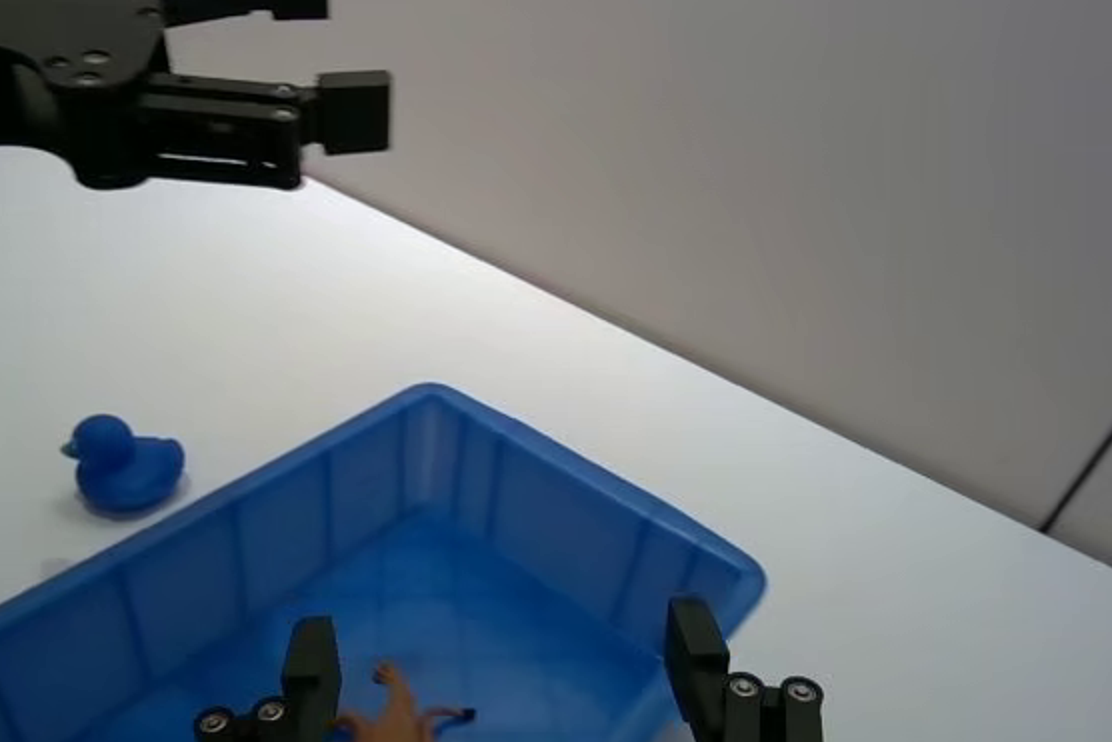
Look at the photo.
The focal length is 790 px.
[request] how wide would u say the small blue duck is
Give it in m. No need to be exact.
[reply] 0.06 m
